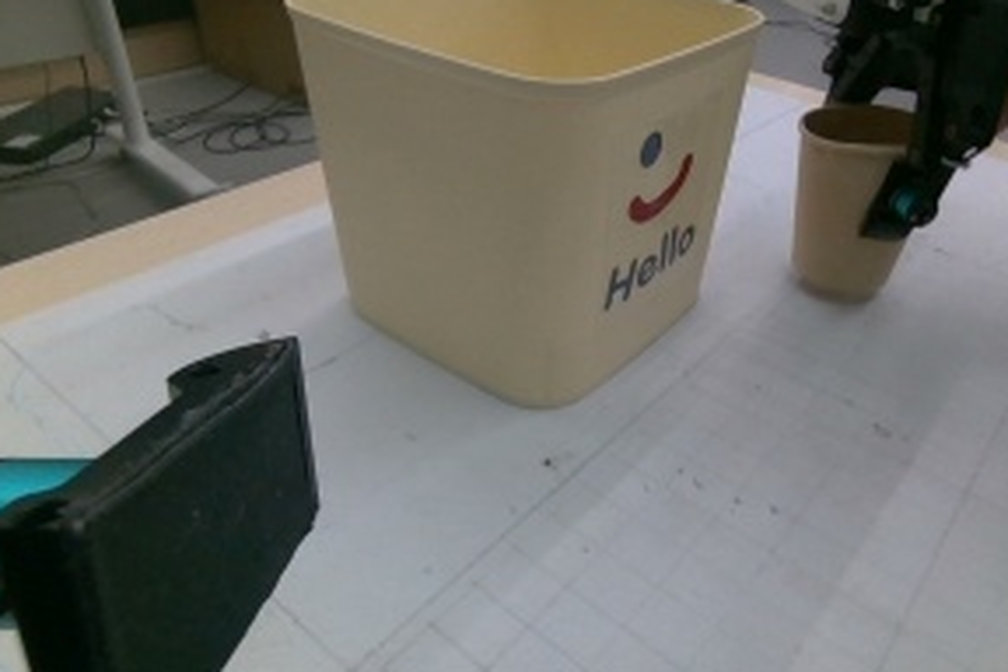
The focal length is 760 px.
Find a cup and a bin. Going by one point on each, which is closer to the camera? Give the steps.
Cup: pixel (834, 215), depth ~ 38.9 cm
Bin: pixel (505, 208), depth ~ 27.5 cm
Depths: 27.5 < 38.9
Closer: bin
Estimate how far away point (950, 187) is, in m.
0.58
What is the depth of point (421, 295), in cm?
33.1
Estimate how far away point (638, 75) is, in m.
0.26
